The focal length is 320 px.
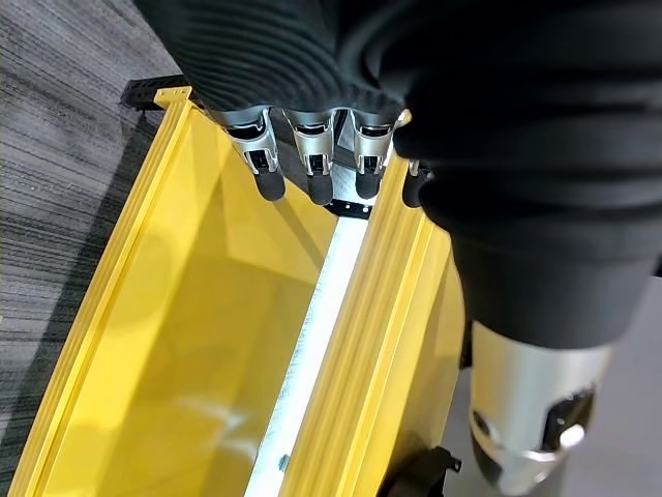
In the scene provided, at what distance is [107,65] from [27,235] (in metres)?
0.27

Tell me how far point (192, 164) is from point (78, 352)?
0.838 feet

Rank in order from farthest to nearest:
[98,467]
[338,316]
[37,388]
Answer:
[37,388] > [98,467] > [338,316]

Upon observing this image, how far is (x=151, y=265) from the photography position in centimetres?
40.2

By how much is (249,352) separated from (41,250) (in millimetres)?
334

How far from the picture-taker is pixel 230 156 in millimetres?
465

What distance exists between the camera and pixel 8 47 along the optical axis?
1.258 feet

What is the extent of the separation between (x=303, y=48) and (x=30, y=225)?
1.768 ft

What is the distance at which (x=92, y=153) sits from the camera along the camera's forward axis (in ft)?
1.56

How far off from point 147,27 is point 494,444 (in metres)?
0.69

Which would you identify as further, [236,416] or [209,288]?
[236,416]

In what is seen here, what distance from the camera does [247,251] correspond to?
20.89 inches

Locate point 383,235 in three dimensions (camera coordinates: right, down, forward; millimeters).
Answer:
(27, -19, 195)

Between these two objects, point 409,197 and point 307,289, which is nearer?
point 409,197

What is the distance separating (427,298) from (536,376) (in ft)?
0.49

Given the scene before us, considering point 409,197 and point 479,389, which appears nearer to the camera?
point 479,389

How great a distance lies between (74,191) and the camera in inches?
18.23

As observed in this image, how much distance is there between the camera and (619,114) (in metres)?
0.04

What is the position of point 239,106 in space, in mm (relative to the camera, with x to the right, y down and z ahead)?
(-29, -47, 94)

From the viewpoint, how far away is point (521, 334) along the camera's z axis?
5.8 centimetres

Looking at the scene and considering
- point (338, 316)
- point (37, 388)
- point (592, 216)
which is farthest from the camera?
point (37, 388)

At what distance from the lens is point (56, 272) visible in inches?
18.04

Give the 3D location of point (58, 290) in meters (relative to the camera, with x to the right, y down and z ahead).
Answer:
(-0.399, 0.033, 0.463)
